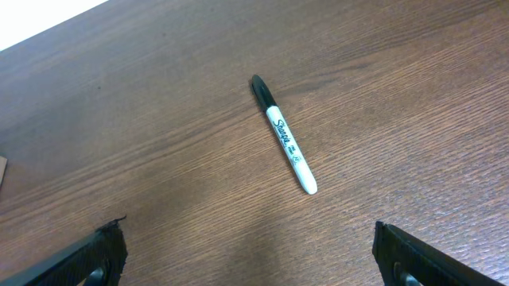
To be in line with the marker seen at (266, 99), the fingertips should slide 1.2 cm to the right.
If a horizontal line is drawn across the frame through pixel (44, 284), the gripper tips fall above it.
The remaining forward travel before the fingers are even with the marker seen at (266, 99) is 16.4 cm.
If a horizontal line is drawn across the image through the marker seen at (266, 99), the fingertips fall below it.
